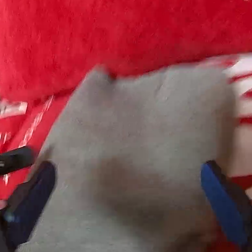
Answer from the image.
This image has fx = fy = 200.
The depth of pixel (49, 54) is 32.0 centimetres.
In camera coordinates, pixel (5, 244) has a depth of 5.0 centimetres.
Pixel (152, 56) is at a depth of 27.0 centimetres.
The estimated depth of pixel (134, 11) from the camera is 21.4 centimetres.
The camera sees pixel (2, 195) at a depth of 31.2 centimetres.
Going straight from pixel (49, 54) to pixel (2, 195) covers 27.7 centimetres.
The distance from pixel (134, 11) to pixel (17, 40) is 25.6 centimetres.
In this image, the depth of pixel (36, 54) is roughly 33.1 centimetres.
